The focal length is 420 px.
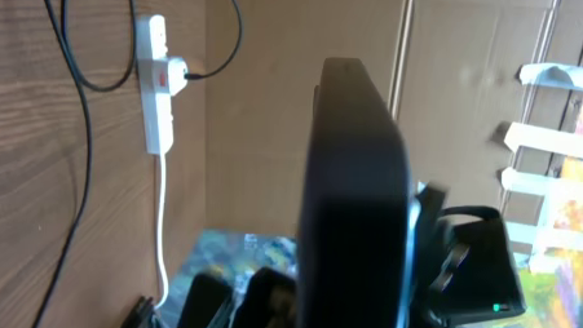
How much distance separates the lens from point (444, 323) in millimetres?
262

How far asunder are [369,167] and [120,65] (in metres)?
0.584

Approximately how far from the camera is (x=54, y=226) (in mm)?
448

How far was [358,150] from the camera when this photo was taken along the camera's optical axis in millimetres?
61

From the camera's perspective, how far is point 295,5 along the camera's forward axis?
0.944m

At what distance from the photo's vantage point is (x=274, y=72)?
989mm

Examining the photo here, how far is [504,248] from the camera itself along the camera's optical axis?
23.4 cm

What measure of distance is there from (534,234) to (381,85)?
1.841 ft

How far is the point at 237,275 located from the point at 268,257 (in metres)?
0.105

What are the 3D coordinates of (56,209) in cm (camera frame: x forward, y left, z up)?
(44.9, 24.8, -4.9)

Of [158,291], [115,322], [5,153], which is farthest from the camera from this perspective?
[158,291]

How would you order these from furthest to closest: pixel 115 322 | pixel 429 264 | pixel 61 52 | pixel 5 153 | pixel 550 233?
pixel 550 233 > pixel 115 322 > pixel 61 52 > pixel 5 153 > pixel 429 264

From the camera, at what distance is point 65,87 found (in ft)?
1.487

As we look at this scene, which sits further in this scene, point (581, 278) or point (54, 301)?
point (581, 278)

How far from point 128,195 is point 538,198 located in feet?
3.115

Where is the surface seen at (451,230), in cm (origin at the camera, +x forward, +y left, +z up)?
(25.5, -10.0, -4.1)

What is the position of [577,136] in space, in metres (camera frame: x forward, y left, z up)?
(0.977, -0.683, 0.067)

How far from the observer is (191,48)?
87.1 centimetres

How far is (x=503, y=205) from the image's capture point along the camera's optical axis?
1.035 m

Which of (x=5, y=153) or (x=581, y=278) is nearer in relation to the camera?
(x=5, y=153)

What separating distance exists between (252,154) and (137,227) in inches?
16.90

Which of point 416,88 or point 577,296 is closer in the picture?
point 416,88

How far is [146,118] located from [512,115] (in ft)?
2.646
